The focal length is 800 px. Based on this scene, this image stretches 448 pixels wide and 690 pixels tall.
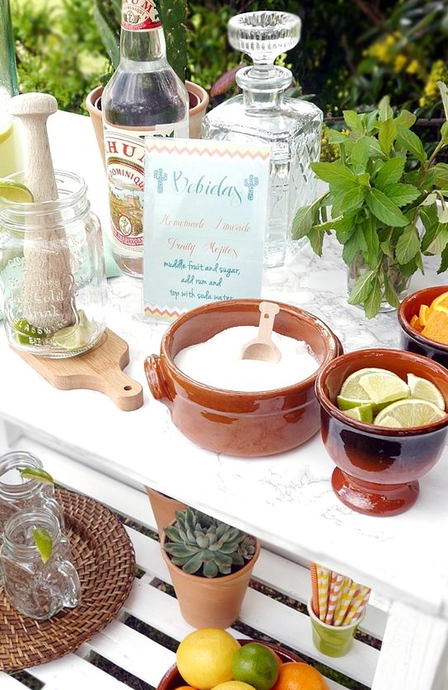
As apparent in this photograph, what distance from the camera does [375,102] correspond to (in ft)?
5.79

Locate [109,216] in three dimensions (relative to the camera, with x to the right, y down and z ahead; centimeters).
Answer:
(-15, -16, 104)

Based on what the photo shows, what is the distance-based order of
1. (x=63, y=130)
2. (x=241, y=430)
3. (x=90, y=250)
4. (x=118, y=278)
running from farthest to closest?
(x=63, y=130), (x=118, y=278), (x=90, y=250), (x=241, y=430)

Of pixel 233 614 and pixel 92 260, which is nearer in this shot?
pixel 92 260

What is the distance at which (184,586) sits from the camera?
1.09m

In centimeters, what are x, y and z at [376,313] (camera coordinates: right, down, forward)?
(16, -3, 85)

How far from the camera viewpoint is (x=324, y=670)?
137cm

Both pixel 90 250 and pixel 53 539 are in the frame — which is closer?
pixel 90 250

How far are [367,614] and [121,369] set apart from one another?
653mm

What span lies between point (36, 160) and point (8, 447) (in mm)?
938

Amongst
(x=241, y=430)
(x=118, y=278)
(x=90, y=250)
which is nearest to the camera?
(x=241, y=430)

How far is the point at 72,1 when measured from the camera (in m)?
2.03

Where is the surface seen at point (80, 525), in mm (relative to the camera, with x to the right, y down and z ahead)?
(-235, 295, 1298)

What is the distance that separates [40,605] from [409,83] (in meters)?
1.46

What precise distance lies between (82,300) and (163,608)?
55 cm

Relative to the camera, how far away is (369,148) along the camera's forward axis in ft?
2.58

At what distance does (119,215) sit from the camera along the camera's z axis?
96 centimetres

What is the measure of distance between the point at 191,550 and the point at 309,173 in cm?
53

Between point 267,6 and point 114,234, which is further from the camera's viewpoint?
point 267,6

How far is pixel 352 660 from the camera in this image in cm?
114

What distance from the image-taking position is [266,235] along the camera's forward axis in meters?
1.02

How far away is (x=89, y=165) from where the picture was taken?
122 centimetres

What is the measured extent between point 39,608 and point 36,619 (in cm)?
2
